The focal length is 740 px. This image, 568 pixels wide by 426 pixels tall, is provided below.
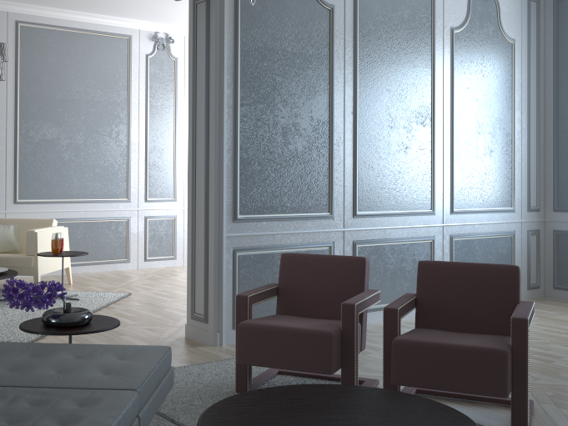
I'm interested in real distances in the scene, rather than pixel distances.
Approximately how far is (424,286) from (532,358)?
1.21m

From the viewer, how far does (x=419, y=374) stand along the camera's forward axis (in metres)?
3.00

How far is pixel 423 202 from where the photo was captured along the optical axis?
5.58 m

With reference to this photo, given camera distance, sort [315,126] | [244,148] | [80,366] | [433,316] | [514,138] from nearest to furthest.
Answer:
[80,366]
[433,316]
[244,148]
[315,126]
[514,138]

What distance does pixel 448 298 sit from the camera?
3434mm

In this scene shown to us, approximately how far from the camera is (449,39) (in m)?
5.70

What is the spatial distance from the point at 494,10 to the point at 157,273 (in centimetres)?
419

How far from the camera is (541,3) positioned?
6447 millimetres

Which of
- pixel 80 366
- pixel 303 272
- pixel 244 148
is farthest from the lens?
pixel 244 148

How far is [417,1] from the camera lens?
546 cm

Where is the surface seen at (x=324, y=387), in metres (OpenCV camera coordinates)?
(0.15, 0.64, 2.77)

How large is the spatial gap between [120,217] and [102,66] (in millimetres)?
1645

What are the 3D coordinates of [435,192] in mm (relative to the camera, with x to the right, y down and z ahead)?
(1143, -154, 5661)

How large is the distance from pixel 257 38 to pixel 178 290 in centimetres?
285

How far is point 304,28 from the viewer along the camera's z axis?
189 inches

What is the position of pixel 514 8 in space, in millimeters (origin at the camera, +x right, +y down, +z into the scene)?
(1919, -1707, 6204)

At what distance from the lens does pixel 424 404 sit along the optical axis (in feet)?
8.49

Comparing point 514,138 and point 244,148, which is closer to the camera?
point 244,148

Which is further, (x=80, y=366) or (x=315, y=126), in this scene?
(x=315, y=126)

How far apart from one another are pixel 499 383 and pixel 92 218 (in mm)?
5695

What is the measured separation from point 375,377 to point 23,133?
490 centimetres

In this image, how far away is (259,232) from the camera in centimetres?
464

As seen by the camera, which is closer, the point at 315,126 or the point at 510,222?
the point at 315,126
